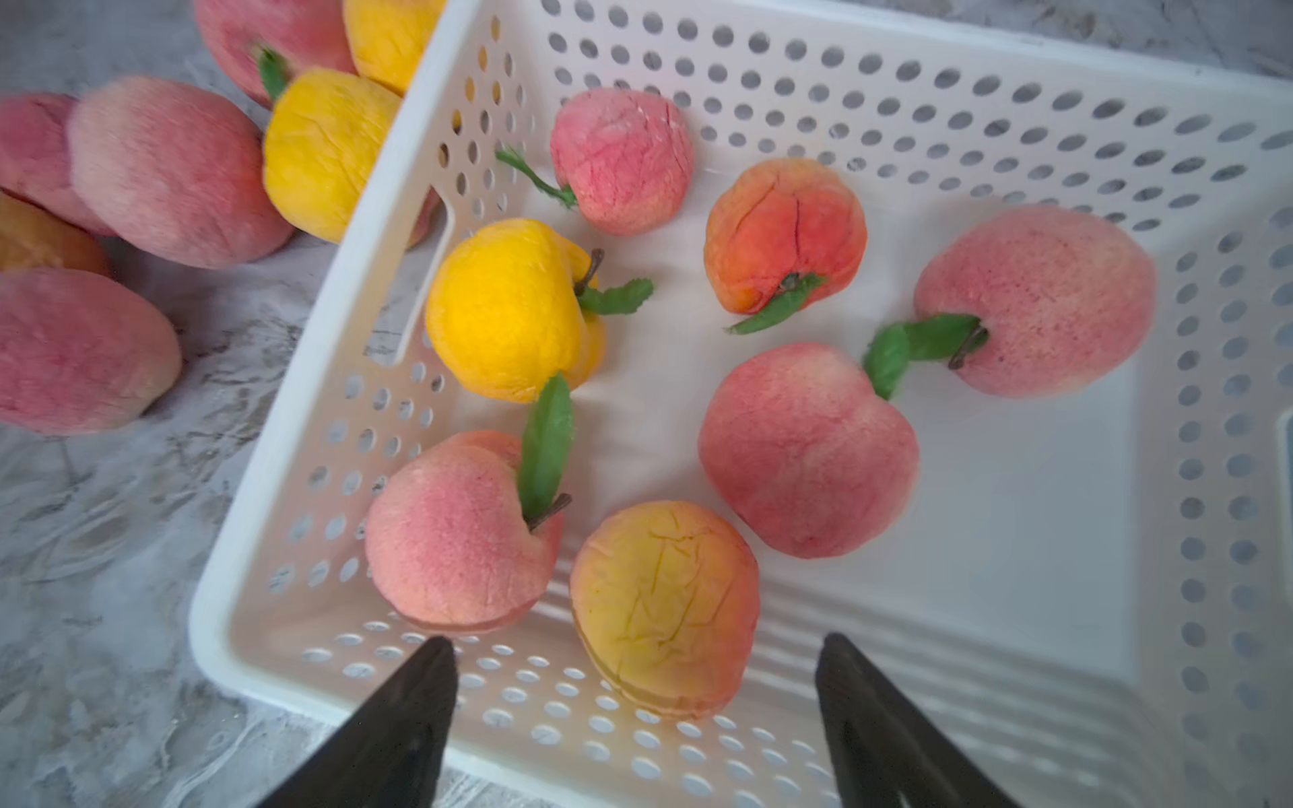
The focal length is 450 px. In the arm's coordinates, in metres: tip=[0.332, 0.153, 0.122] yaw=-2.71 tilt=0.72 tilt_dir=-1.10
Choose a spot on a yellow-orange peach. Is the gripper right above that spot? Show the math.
Yellow-orange peach: pixel (665, 608)
Going straight down, the gripper lands at: (644, 618)
Offset right in the picture: about 0.006 m
Offset up in the picture: about 0.004 m
Picture right, in the arm's axes = (cos(yaw), sin(yaw)) = (cos(-2.71), sin(-2.71)) = (-0.908, -0.418)
Picture up, in the arm's axes = (-sin(yaw), cos(yaw)) = (0.418, -0.908)
Move = offset right * picture right + offset up * picture up = 0.006 * (-0.908, -0.418) + 0.004 * (0.418, -0.908) = (-0.004, -0.006) m
Goal = tip + move = (0.332, 0.153) + (-0.004, -0.006) = (0.328, 0.147) m
Length of the move = sqrt((-0.004)^2 + (-0.006)^2) = 0.007 m
Lined up (within 0.02 m)? 0.007 < 0.02, so yes
